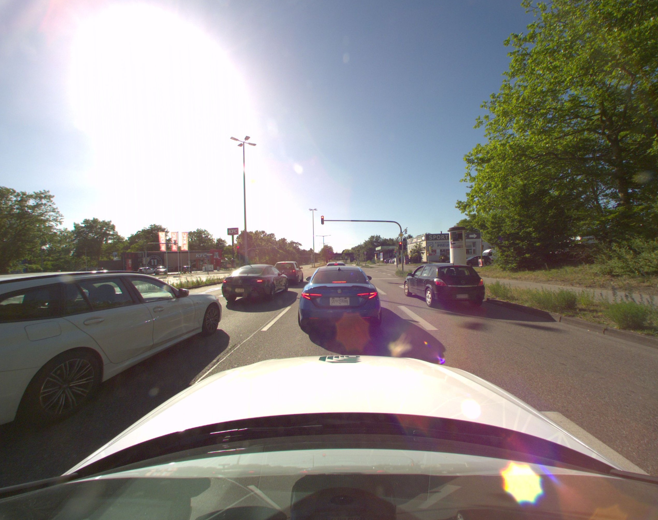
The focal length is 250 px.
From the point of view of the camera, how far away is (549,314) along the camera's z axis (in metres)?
6.33

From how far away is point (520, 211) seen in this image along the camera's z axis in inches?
530

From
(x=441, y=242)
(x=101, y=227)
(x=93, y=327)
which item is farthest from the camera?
(x=101, y=227)

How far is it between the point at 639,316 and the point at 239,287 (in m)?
10.4

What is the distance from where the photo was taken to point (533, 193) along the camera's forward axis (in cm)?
1311

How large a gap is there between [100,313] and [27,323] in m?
0.64

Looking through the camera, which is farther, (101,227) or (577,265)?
(101,227)

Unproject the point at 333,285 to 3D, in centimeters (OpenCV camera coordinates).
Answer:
(10, 51, 515)

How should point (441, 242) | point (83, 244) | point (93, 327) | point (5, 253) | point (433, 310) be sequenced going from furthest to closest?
point (83, 244) → point (441, 242) → point (5, 253) → point (433, 310) → point (93, 327)

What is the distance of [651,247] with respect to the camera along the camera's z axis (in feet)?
28.9

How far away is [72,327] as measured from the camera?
272 cm

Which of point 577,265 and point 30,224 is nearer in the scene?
point 577,265

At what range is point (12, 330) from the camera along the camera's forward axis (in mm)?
2269

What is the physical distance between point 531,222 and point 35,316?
58.4 ft

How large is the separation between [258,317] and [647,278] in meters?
13.0

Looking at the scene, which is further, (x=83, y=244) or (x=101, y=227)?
(x=101, y=227)

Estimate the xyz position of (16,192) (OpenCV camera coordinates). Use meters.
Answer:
(-25.68, -5.50, 21.45)

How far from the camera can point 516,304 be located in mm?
7615

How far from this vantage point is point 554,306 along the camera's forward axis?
6.42 meters

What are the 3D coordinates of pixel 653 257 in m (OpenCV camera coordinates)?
(11.35, -0.10, 8.41)

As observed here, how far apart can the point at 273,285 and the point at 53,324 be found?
7761 mm

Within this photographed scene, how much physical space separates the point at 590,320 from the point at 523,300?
6.69 feet

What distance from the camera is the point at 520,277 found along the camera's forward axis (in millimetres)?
13329
